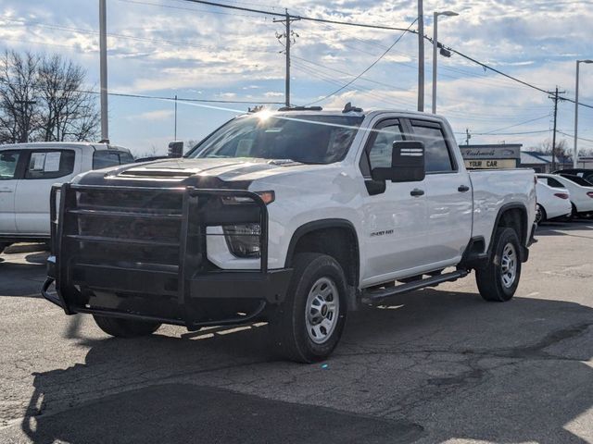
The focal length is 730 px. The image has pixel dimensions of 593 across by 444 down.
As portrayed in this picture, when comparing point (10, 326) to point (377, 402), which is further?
point (10, 326)

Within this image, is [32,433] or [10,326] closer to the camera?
[32,433]

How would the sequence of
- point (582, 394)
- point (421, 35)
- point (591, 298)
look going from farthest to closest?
1. point (421, 35)
2. point (591, 298)
3. point (582, 394)

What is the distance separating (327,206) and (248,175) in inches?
30.9

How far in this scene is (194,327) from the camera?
545cm

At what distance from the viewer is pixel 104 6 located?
20094 mm

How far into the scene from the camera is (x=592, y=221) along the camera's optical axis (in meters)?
25.9

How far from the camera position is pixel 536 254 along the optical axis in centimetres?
1443

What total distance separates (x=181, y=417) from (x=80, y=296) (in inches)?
63.0

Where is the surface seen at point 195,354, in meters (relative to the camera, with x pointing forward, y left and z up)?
(6.25, 0.86, -1.13)

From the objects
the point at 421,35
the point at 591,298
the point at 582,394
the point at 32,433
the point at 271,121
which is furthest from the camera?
the point at 421,35

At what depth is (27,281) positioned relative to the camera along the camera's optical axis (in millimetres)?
10406

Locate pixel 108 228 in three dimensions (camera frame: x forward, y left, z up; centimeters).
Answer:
(553, 141, -5)

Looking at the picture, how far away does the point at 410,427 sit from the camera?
14.7 ft

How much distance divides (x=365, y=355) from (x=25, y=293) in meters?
5.05

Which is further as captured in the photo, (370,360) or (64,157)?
(64,157)

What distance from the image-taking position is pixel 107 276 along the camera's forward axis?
17.9ft

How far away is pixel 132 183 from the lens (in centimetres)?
544

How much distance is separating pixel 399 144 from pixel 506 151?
35.0 m

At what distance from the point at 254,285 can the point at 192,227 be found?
61cm

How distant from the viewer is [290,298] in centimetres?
561

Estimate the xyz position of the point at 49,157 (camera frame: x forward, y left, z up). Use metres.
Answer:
(12.08, 4.06, 1.06)

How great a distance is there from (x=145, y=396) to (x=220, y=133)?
3301 millimetres
